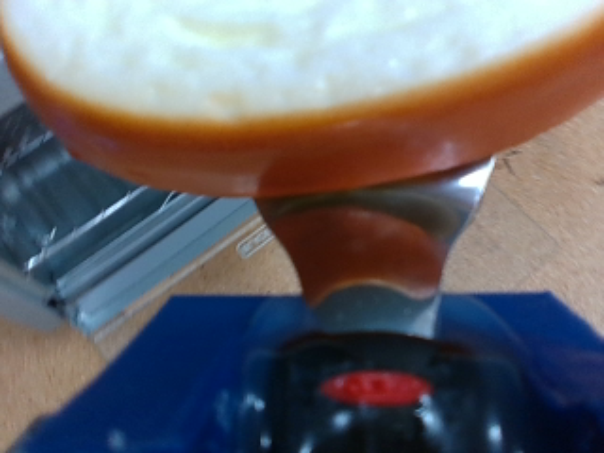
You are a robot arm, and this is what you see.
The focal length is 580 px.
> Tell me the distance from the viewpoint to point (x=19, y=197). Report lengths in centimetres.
Point (x=19, y=197) appears at a camera distance of 34.8 cm.
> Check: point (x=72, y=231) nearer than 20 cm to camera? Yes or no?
No
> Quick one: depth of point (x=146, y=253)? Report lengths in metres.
Measured from the camera, point (x=146, y=253) is 0.386 m away.
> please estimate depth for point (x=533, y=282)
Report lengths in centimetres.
The estimated depth of point (x=533, y=282) from the camera is 44.1 cm.
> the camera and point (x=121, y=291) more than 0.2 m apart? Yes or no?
Yes
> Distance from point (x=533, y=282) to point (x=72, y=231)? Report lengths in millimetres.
Point (x=72, y=231) and point (x=533, y=282) sit about 327 mm from each other.
